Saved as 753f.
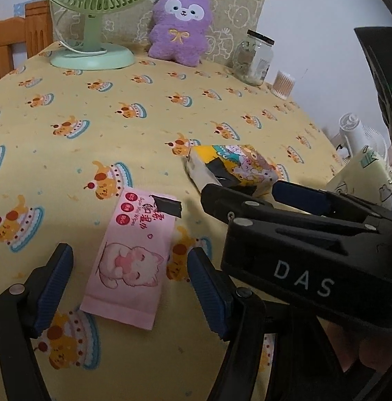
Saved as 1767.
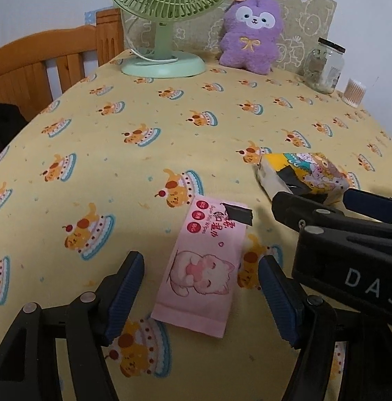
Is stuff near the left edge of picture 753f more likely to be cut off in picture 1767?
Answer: no
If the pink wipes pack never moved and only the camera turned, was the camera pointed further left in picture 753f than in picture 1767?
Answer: no
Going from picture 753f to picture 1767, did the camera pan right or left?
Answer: left
